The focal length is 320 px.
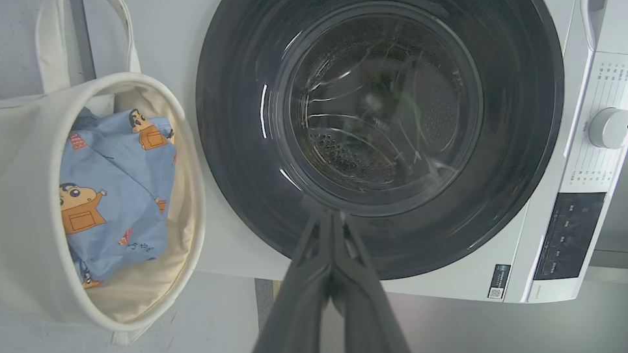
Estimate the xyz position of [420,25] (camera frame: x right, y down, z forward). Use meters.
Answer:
(0.144, -0.206, 0.427)

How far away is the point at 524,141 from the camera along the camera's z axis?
40.0 cm

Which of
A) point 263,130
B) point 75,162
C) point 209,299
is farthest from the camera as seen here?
point 209,299

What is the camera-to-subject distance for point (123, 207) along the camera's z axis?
356 millimetres

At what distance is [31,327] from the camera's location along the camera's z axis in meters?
0.504

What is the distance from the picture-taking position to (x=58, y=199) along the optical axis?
0.284 metres

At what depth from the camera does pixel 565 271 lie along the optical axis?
499 mm

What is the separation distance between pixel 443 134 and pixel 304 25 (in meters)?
0.253

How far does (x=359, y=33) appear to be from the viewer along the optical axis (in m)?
0.452

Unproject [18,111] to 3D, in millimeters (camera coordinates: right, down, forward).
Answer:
(-265, -58, 298)

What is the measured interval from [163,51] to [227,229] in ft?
1.000

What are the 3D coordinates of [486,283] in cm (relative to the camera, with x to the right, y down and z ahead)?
(29.2, 18.3, 51.6)

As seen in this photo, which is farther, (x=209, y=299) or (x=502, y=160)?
(x=209, y=299)

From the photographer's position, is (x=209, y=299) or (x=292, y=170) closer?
(x=292, y=170)

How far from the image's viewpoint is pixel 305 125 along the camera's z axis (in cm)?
51.4

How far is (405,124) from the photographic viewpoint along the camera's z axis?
477mm

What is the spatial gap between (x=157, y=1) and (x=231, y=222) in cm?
36.0

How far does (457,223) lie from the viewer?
1.461ft

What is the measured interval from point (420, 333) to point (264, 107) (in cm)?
145.1

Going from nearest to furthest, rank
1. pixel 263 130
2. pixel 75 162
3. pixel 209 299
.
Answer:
pixel 75 162
pixel 263 130
pixel 209 299

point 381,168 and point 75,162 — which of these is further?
point 381,168

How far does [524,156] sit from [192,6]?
50.5 cm

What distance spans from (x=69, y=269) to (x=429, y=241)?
1.402 feet
